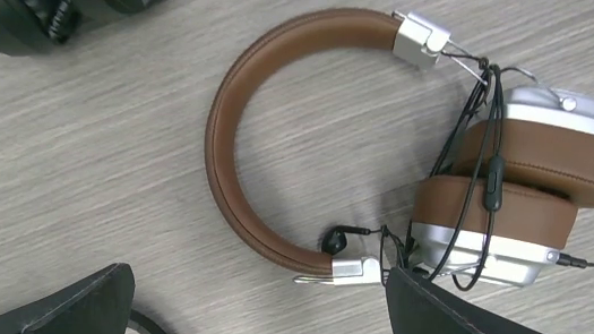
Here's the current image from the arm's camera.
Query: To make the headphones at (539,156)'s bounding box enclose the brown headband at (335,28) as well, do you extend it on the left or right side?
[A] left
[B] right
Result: [A]
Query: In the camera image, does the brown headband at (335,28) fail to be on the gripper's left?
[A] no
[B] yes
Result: [B]
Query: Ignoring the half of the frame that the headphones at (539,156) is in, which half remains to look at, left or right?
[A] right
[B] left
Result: [B]
